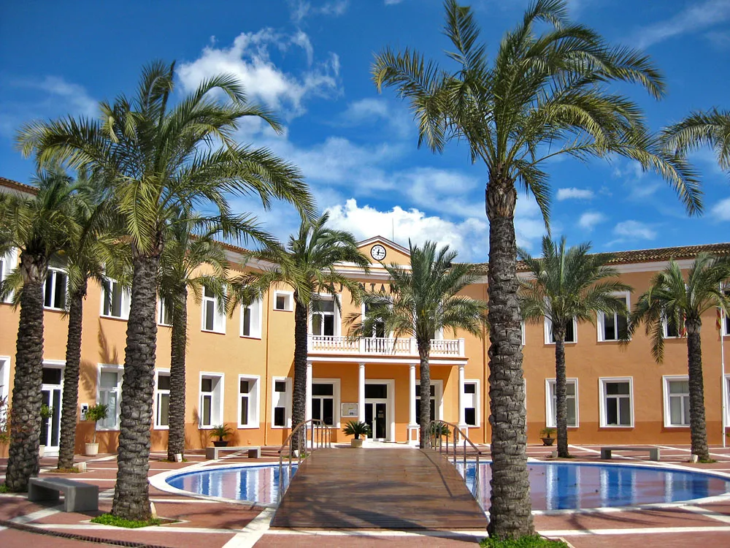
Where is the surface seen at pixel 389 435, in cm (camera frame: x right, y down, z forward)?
(111, 731, 3453)

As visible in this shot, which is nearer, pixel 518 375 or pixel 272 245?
pixel 518 375

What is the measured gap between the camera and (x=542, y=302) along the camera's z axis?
27562 mm

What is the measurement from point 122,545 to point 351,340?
1980 cm

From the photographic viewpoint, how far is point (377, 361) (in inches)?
1318

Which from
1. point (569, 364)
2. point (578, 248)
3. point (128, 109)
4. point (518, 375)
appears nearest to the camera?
point (518, 375)

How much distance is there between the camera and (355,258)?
2519cm

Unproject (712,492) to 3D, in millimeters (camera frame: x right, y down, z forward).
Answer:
(7807, 4907, 17141)

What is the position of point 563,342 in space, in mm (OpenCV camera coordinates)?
(6886, 2371, 26531)

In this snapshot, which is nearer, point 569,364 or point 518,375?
point 518,375

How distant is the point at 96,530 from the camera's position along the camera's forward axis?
11.5 m

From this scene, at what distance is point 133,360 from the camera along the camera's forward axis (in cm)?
1257

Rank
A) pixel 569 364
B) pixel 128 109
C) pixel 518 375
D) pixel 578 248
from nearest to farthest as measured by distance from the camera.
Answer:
pixel 518 375
pixel 128 109
pixel 578 248
pixel 569 364

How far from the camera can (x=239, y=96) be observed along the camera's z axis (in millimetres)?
13391

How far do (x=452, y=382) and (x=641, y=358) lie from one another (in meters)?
8.42

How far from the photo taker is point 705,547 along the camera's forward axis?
10492 mm

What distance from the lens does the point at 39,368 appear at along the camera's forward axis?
15344mm

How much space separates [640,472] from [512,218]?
46.7 ft

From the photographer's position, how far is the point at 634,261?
33.2m

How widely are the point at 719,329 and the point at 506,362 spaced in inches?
943

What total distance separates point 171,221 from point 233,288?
1027 centimetres

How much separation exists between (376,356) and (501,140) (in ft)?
74.4

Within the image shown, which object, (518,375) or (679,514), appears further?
(679,514)
